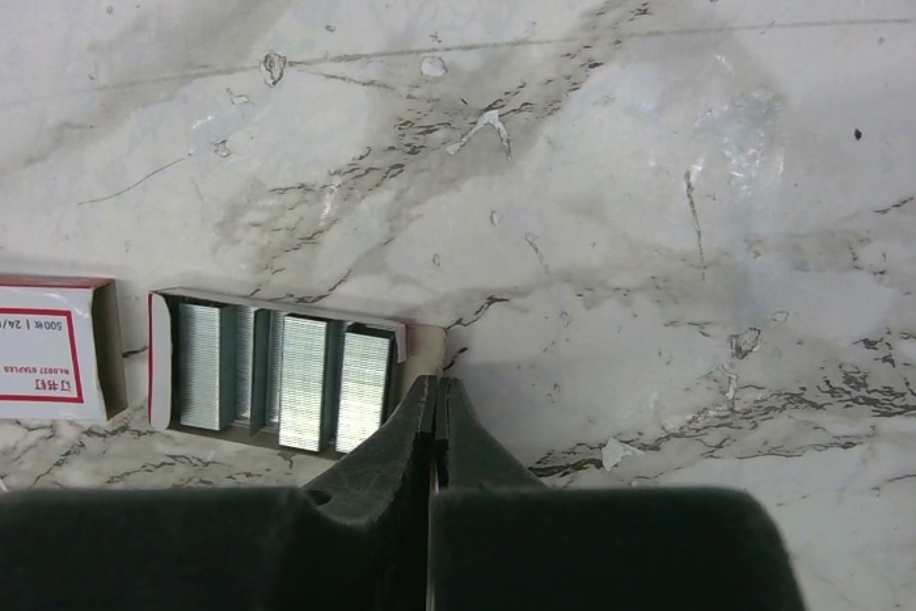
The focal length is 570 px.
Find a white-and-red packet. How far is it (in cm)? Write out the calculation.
Pixel: (9, 335)
Edge pixels: (14, 417), (16, 275)
Size in pixels = sqrt((16 - 14)^2 + (417 - 275)^2) = 142 px
Physical size ≈ 4.2 cm
Distance = focal length * physical size / size in pixels = 570 * 4.2 / 142 = 16.9 cm
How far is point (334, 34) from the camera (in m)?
0.140
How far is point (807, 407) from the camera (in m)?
0.142
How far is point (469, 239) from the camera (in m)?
0.146
